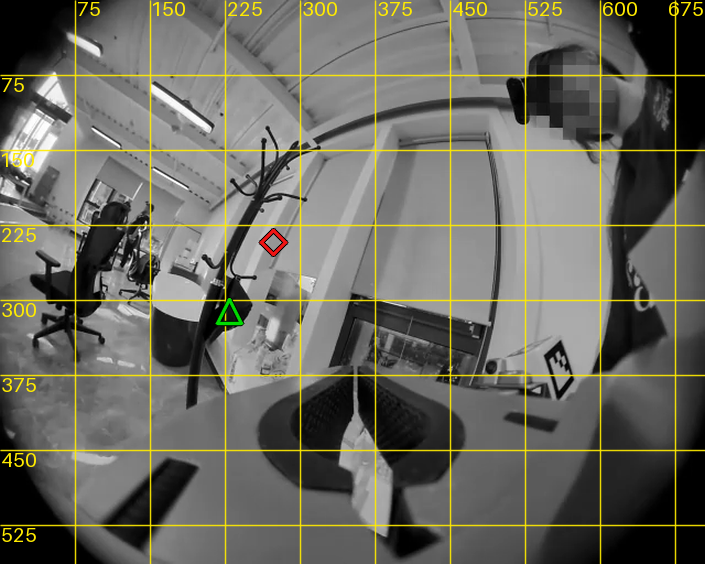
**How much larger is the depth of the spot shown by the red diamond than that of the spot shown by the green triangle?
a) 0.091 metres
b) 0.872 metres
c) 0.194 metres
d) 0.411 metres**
b)

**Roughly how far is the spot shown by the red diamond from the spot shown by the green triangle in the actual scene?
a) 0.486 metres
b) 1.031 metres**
b)

